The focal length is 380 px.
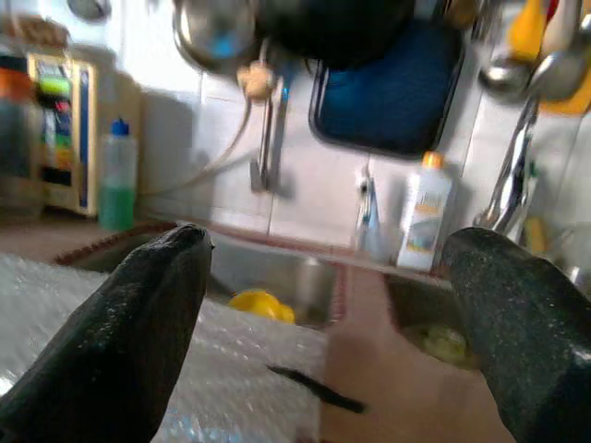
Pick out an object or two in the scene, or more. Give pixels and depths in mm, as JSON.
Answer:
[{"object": "orange cap", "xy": [432, 161], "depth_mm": 691}, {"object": "steel sink", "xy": [277, 264], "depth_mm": 742}]

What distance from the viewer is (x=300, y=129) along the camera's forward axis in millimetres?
778

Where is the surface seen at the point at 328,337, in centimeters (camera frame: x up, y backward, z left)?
(-13.9, -42.7, -3.9)

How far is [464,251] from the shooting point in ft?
0.308

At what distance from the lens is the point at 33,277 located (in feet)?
1.412

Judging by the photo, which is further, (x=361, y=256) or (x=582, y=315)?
(x=361, y=256)

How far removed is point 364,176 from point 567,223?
1.297 feet

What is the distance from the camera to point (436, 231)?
693 millimetres

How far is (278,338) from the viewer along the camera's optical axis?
38.1cm

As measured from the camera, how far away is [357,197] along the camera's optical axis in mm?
781

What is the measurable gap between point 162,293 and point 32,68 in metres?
0.793

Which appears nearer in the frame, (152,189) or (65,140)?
(65,140)

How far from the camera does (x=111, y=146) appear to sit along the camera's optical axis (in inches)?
25.72

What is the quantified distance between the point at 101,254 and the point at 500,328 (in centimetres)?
65.3

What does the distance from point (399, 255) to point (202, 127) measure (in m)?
0.495

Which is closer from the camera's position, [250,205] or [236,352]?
[236,352]

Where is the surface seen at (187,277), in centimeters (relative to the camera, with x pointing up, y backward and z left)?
(-1.3, -8.1, 2.3)

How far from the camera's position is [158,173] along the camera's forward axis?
2.781ft
